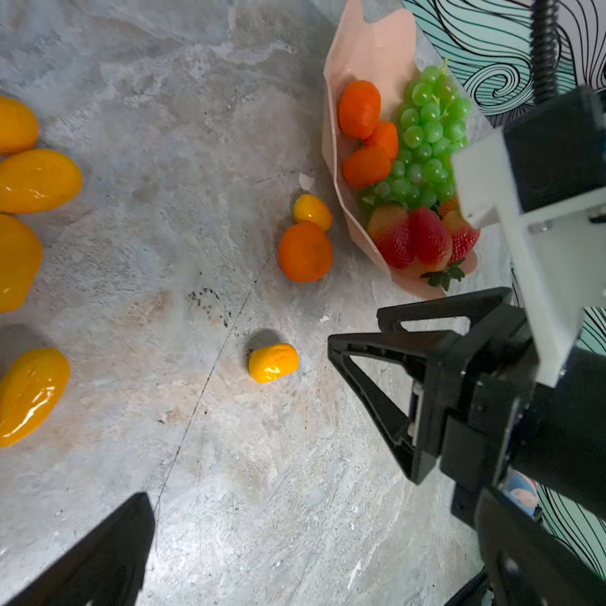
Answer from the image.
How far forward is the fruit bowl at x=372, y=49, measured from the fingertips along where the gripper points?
Around 31.8 centimetres to go.

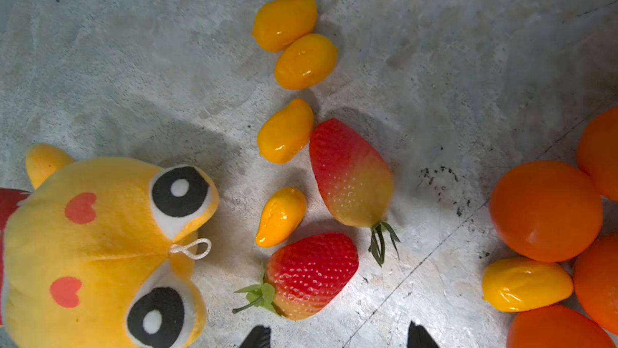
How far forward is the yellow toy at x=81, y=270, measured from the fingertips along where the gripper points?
Around 4.1 centimetres to go.

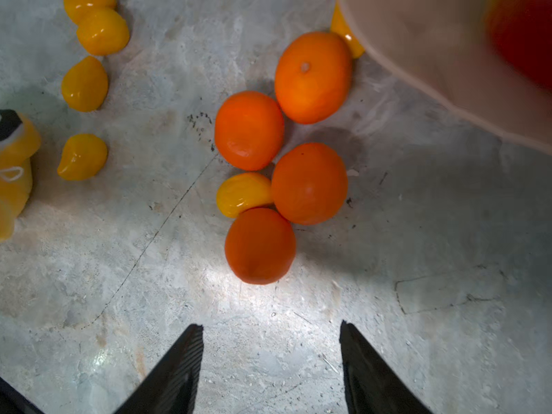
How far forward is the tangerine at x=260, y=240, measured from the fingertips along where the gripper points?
Around 4.3 centimetres to go.

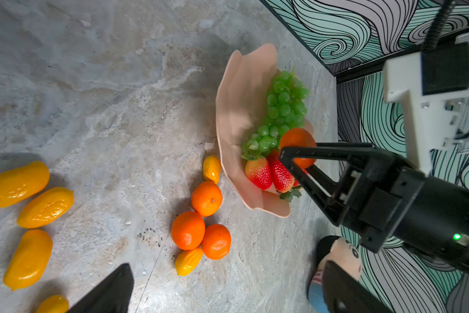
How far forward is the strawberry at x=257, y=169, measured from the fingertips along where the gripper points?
Around 20.6 centimetres to go.

